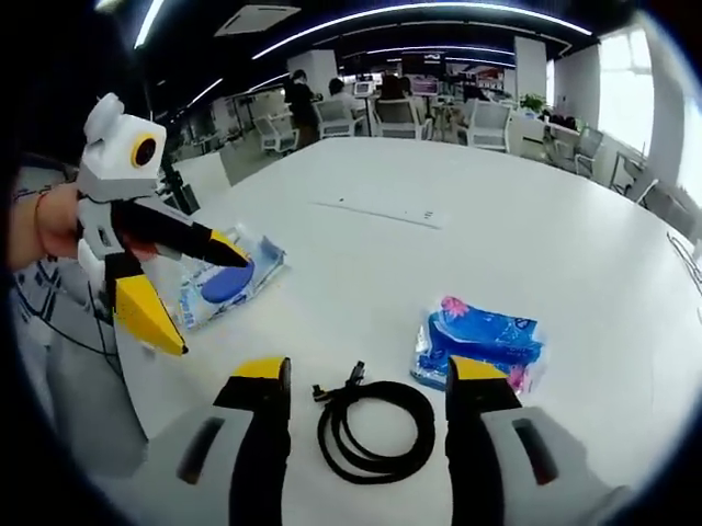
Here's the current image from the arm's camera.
Guess how far the white power strip @ (378, 212) is from the lens.
[A] 46 cm
[B] 87 cm

A

What's the camera depth reading for the blue tissue pack @ (483, 340)?
[A] 91 cm
[B] 33 cm
[C] 55 cm
[D] 20 cm

D

How much farther off is the blue-and-white wipes packet @ (225, 283) than the surface at (430, 372)?
[A] 62 cm
[B] 13 cm
[C] 28 cm

B

Taking depth into account, what's the distance between the white power strip @ (378, 212) and the blue tissue pack @ (483, 340)?
[A] 32 cm
[B] 7 cm
[C] 15 cm
[D] 3 cm

A

does the surface at (386, 399) exceed 10 cm in distance from the camera
[A] No
[B] Yes

B

Give the depth of the surface at (342, 366) relative to the camera.
[A] 8 cm
[B] 13 cm
[C] 23 cm
[D] 40 cm

C

Tell me which of the surface at (467, 266) and the surface at (442, 121) is more distant from the lens.
[A] the surface at (442, 121)
[B] the surface at (467, 266)

A

